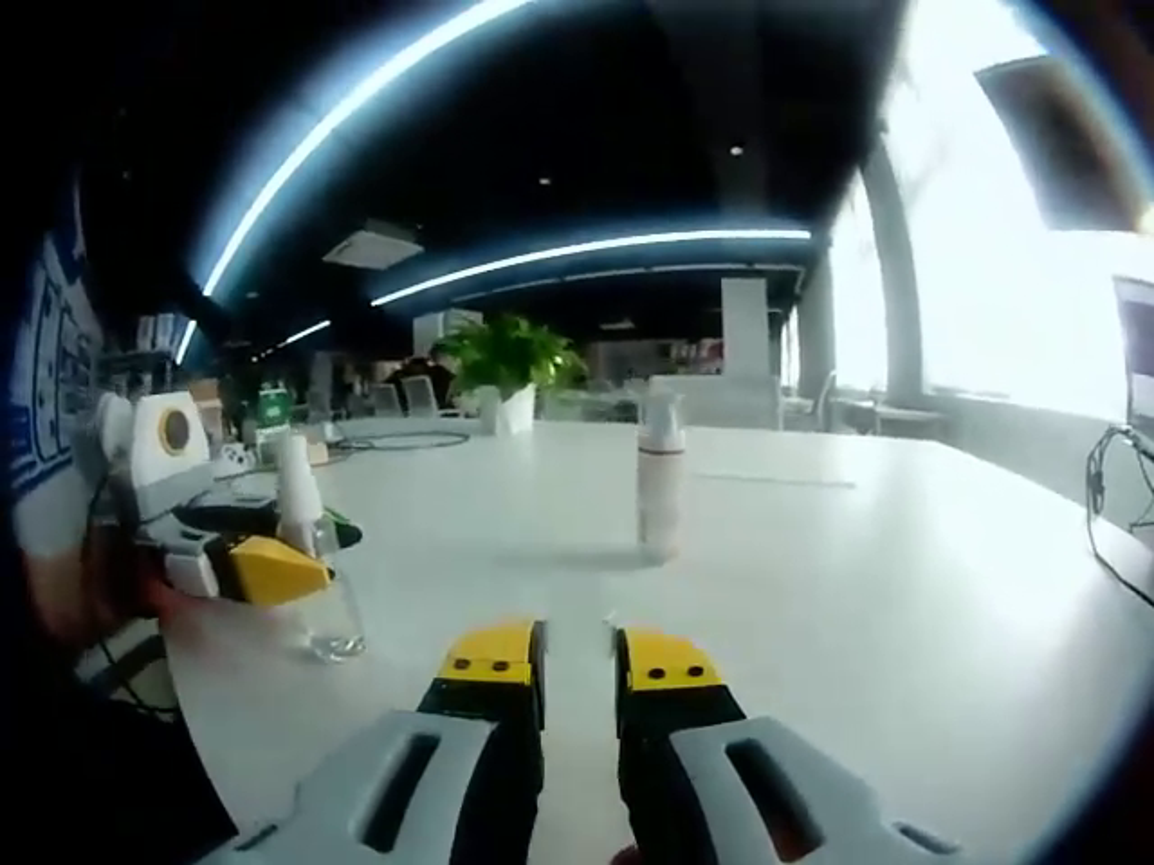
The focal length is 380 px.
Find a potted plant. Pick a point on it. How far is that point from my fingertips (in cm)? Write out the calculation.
Where the fingertips would meet: pixel (625, 601), depth ~ 12.8 cm
Potted plant: pixel (507, 355), depth ~ 89.0 cm
Ahead = object depth - fingertip depth = 89.0 - 12.8 = 76.2 cm
Right of the fingertips ~ -21.9 cm
Down from the fingertips ~ -27.0 cm
Straight-line distance = sqrt(ahead**2 + right**2 + down**2) = sqrt(76.2**2 + (-21.9)**2 + (-27.0)**2) = 83.8 cm
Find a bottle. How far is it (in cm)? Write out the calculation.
Pixel: (659, 433)
Opposite edges: (639, 475), (684, 476)
Size in pixels = sqrt((684 - 639)**2 + (476 - 475)**2) = 45 px
Real size ~ 3.2 cm
Depth = focal length * real size / size in pixels = 380 * 3.2 / 45 = 27.0 cm
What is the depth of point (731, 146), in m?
2.103
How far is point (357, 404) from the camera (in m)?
4.835
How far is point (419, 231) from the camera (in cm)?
324.8
